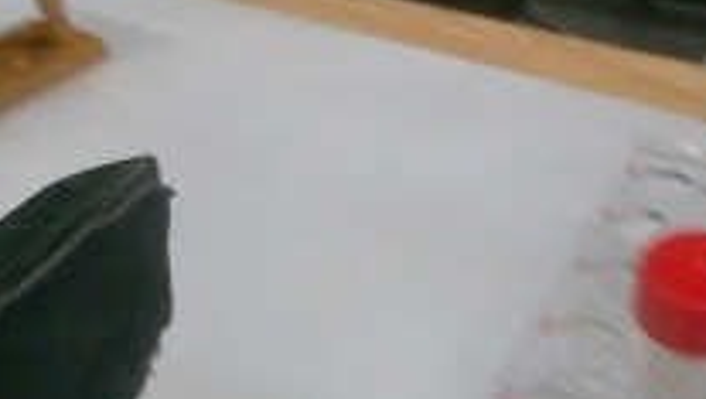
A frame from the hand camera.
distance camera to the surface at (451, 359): 268 mm.
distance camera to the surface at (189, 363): 281 mm.
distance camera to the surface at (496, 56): 483 mm.
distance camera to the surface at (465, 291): 293 mm.
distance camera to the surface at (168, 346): 289 mm.
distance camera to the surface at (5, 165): 396 mm.
